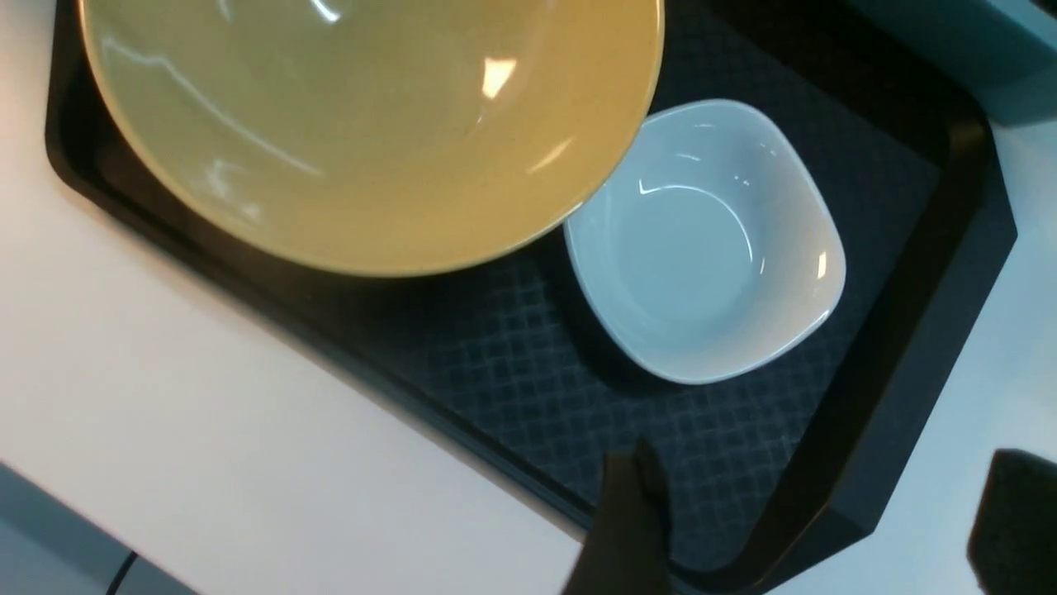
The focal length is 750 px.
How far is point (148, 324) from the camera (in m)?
0.34
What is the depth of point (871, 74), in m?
0.42
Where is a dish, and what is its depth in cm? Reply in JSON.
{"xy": [706, 250], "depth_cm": 38.6}
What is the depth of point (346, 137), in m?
0.36
